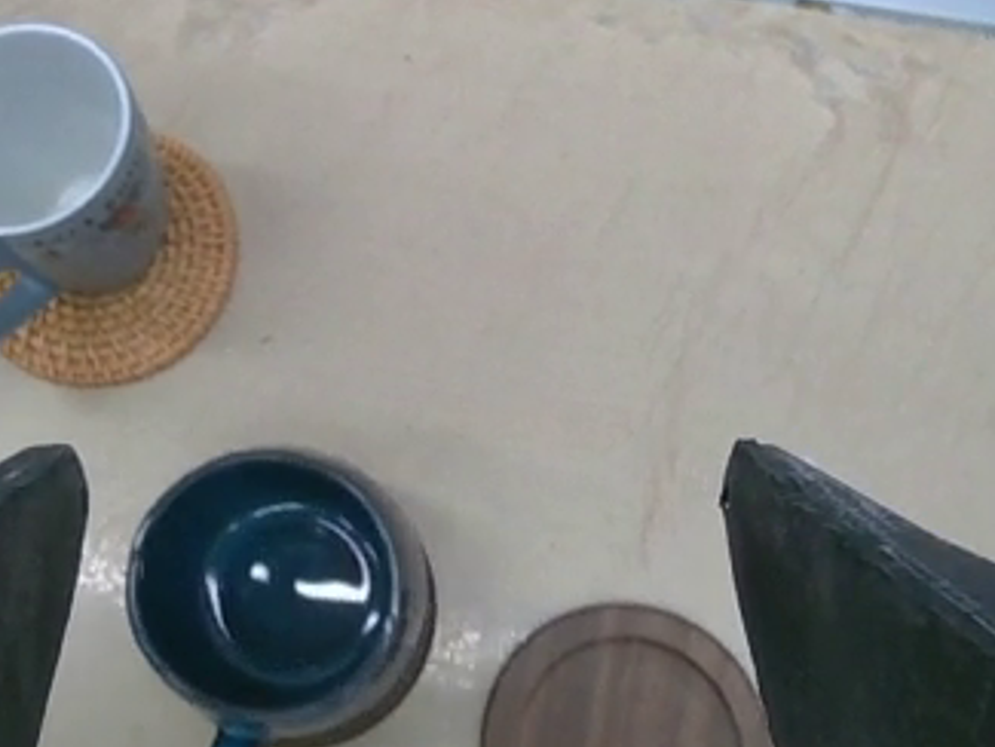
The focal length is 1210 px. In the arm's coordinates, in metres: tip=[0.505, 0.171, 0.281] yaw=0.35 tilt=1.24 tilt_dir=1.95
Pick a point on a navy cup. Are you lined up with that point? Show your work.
Navy cup: pixel (283, 601)
Going straight down, the gripper lands at: (478, 667)
Offset right in the picture ≈ -0.063 m
Offset up in the picture ≈ 0.021 m
Picture right, in the arm's axes = (cos(yaw), sin(yaw)) = (cos(0.35), sin(0.35)) = (0.939, 0.343)
Picture up, in the arm's axes = (-sin(yaw), cos(yaw)) = (-0.343, 0.939)
Move = offset right * picture right + offset up * picture up = -0.063 * (0.939, 0.343) + 0.021 * (-0.343, 0.939) = (-0.066, -0.002) m
Goal = tip + move = (0.505, 0.171) + (-0.066, -0.002) = (0.439, 0.169) m
Length of the move = sqrt((-0.066)^2 + (-0.002)^2) = 0.066 m
Lined up (within 0.02 m)? 0.066 >= 0.02, so no
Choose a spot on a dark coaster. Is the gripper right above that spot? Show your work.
Dark coaster: pixel (623, 720)
Going straight down, the gripper lands at: (478, 667)
Offset right in the picture ≈ 0.045 m
Offset up in the picture ≈ -0.016 m
Picture right, in the arm's axes = (cos(yaw), sin(yaw)) = (cos(0.35), sin(0.35)) = (0.939, 0.343)
Picture up, in the arm's axes = (-sin(yaw), cos(yaw)) = (-0.343, 0.939)
Move = offset right * picture right + offset up * picture up = 0.045 * (0.939, 0.343) + (-0.016) * (-0.343, 0.939) = (0.048, 0.000) m
Goal = tip + move = (0.505, 0.171) + (0.048, 0.000) = (0.553, 0.171) m
Length of the move = sqrt(0.048^2 + 0.000^2) = 0.048 m
Lined up (within 0.02 m)? 0.048 >= 0.02, so no
